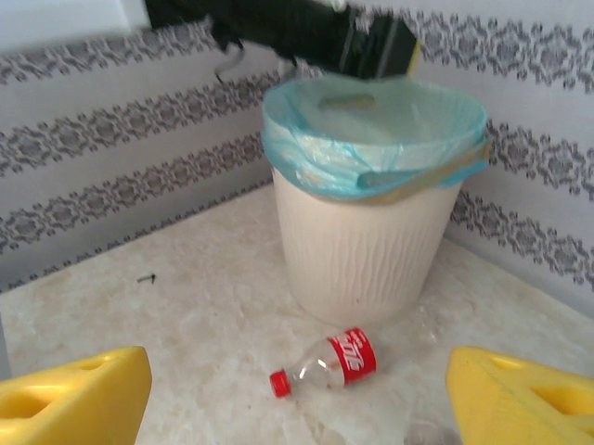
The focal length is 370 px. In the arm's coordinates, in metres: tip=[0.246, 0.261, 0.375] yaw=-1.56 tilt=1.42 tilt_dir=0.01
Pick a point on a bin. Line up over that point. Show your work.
Bin: pixel (371, 241)
Going straight down, the gripper lands: below the picture
Error right in the picture ~ 0.083 m
Error up in the picture ~ 0.280 m
Picture right, in the arm's axes = (cos(yaw), sin(yaw)) = (cos(-1.56), sin(-1.56)) = (0.011, -1.000)
Picture up, in the arm's axes = (-sin(yaw), cos(yaw)) = (1.000, 0.011)
Move = error right * picture right + error up * picture up = 0.083 * (0.011, -1.000) + 0.280 * (1.000, 0.011) = (0.281, -0.080) m
Target = tip + move = (0.246, 0.261) + (0.281, -0.080) = (0.527, 0.181) m
Distance to move = sqrt(0.281**2 + (-0.080)**2) = 0.292 m
Already lined up (within 0.02 m)? 0.292 >= 0.02, so no
